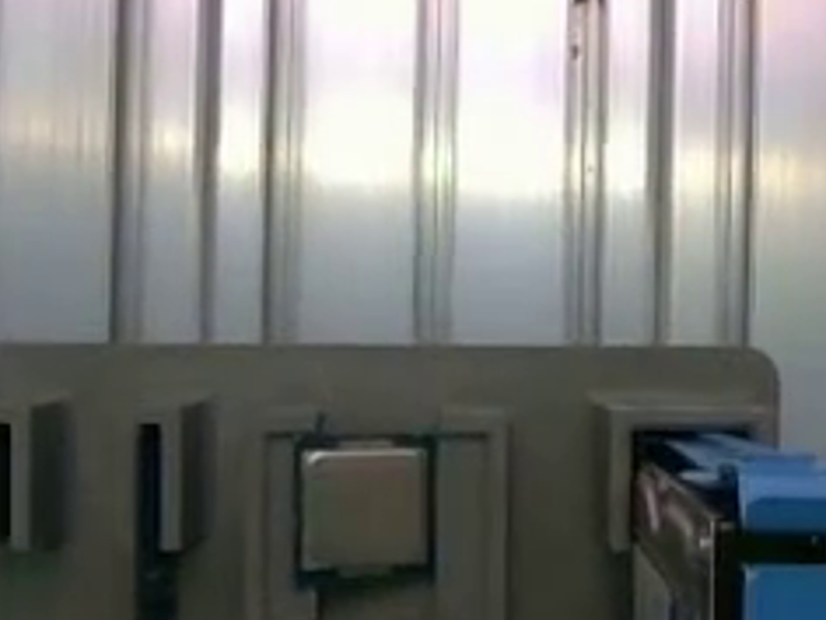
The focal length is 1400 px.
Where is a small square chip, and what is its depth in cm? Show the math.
Pixel: (365, 513)
Edge pixels: (364, 439), (364, 572)
Apparent size = 572 - 439 = 133 px
Real size ≈ 3.3 cm
Distance = focal length · real size / apparent size = 1400 · 3.3 / 133 = 34.7 cm
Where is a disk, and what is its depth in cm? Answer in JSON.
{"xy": [747, 611], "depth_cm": 20.8}
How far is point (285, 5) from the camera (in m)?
0.371
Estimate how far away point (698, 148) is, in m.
0.371
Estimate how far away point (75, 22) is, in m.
0.365
